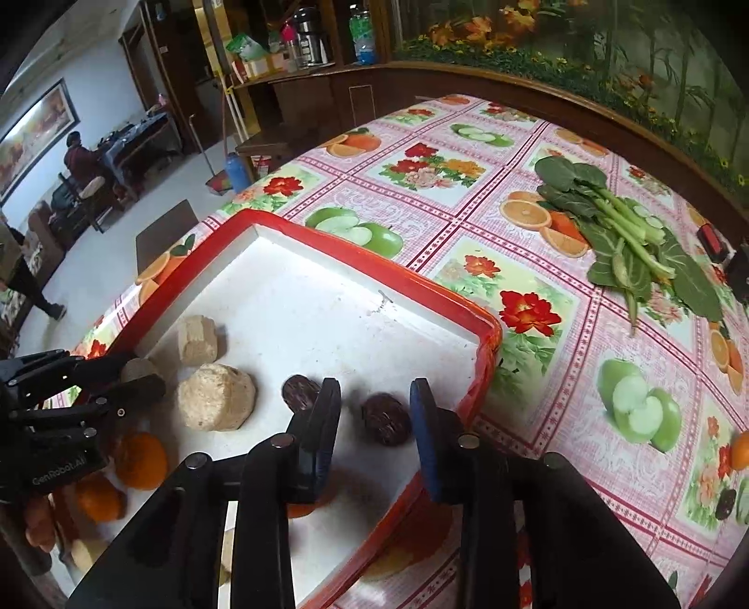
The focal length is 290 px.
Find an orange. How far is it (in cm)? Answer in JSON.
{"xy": [524, 214], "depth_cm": 20.7}
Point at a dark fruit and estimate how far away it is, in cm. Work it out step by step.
Position in the image: (386, 419)
Opposite edges: (370, 436), (401, 405)
Size in pixels = sqrt((401 - 370)^2 + (436 - 405)^2) = 44 px
True size ≈ 2.0 cm
Distance from the camera = focal length * true size / size in pixels = 290 * 2.0 / 44 = 13.2 cm
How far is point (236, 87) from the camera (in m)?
1.196
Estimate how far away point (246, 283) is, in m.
0.190
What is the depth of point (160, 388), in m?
0.136
